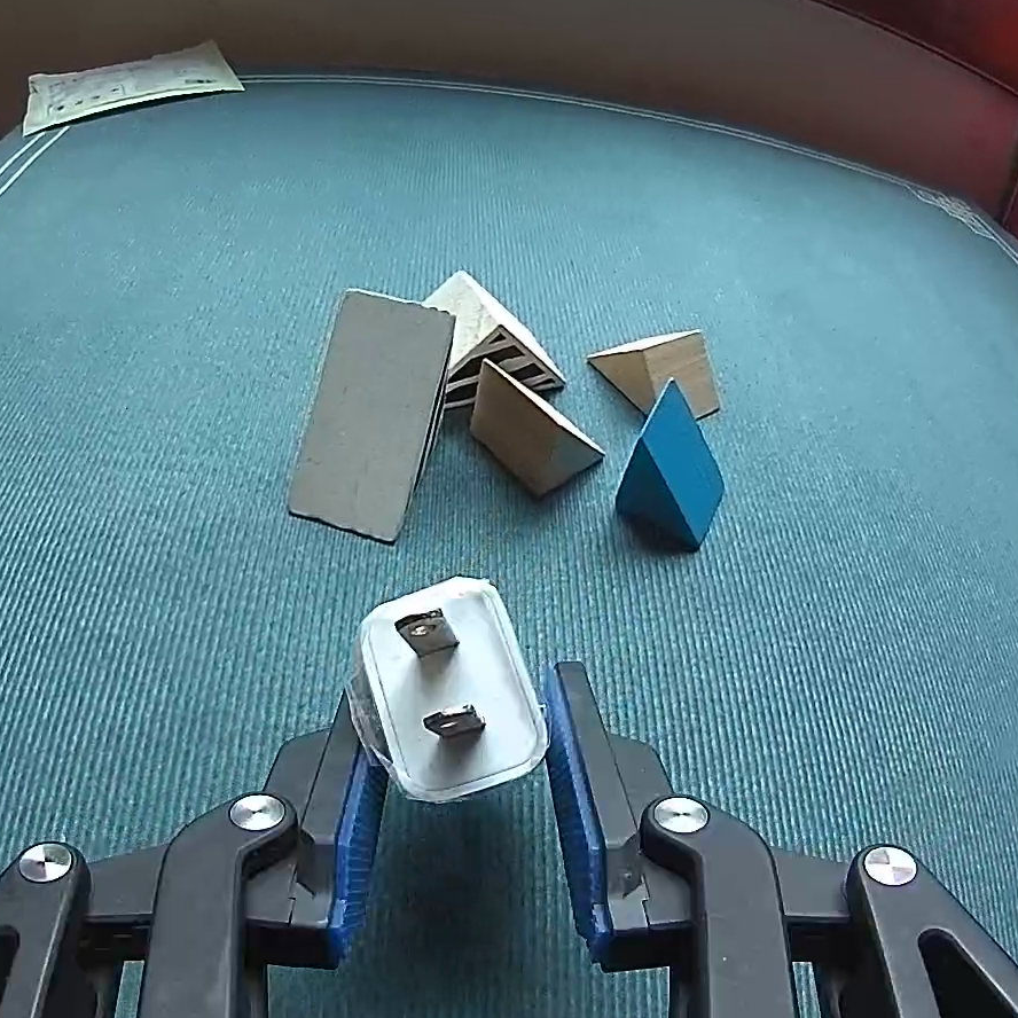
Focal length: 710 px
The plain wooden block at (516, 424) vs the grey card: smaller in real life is the plain wooden block.
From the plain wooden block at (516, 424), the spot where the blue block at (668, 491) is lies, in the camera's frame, 3.9 centimetres to the right, 1.8 centimetres down and 0.8 centimetres back.
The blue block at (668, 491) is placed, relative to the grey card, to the right in this shot.
